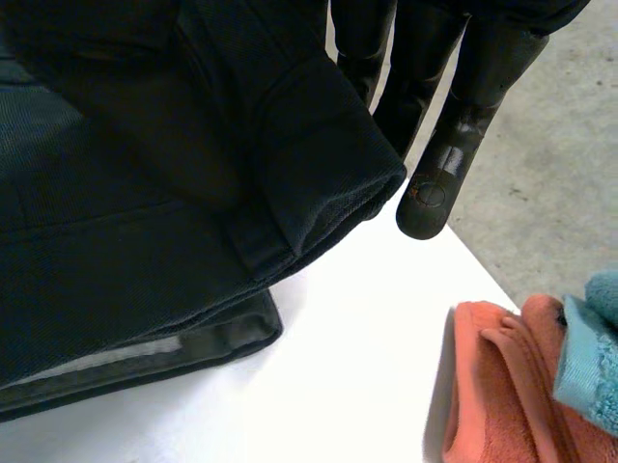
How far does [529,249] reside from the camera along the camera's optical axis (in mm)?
571

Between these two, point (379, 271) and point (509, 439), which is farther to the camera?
point (379, 271)

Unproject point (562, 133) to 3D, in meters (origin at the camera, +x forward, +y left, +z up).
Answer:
(0.510, -0.348, 0.129)

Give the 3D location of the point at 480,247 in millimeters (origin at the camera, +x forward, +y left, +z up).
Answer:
(601, -277, -30)

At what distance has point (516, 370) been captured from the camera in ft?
0.837

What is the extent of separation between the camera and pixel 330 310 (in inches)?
10.08

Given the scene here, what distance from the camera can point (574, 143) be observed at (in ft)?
1.667

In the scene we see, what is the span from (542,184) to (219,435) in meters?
0.554

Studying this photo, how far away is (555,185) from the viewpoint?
20.95 inches

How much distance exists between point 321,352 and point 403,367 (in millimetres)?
82

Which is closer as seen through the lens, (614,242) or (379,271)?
(379,271)

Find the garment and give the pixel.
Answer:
(145, 192)

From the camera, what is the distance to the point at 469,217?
59.4 cm

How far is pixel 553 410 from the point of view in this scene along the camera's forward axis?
0.761 ft

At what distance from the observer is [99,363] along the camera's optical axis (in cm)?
14.1

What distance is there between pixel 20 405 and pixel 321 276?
0.184m

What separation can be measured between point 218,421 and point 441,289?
31.3 centimetres

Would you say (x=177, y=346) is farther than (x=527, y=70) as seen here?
No
